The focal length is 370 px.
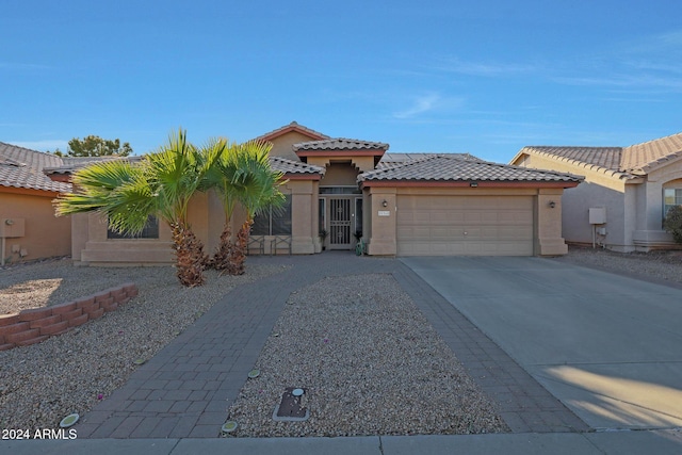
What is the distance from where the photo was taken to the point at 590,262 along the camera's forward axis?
12266 millimetres

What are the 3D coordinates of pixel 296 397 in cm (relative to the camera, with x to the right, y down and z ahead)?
(-42, 161, 353)

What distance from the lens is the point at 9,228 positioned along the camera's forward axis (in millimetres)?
13234

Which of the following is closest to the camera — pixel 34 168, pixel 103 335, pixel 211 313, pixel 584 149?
pixel 103 335

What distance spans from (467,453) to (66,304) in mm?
5674

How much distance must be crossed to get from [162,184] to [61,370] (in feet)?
14.2

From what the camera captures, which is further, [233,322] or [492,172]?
[492,172]

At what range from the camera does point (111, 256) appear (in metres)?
12.3

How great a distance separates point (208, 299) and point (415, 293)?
13.5 ft

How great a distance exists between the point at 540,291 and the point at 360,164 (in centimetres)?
913

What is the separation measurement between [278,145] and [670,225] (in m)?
16.3

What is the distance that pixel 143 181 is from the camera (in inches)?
297

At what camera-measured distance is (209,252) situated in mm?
12445

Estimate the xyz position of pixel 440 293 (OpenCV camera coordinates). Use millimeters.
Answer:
(2052, 1360, 7688)

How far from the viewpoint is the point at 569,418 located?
3232mm

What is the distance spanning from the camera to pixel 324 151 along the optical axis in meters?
15.1

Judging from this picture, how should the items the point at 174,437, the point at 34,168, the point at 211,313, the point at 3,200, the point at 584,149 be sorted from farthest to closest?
the point at 584,149
the point at 34,168
the point at 3,200
the point at 211,313
the point at 174,437

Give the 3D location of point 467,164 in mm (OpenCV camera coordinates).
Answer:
(5211, -2595, 15406)

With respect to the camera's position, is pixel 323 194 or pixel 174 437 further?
pixel 323 194

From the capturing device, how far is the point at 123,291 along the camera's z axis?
22.5 ft

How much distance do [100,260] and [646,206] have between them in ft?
65.7

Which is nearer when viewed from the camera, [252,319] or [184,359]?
[184,359]

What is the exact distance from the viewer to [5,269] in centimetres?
1236
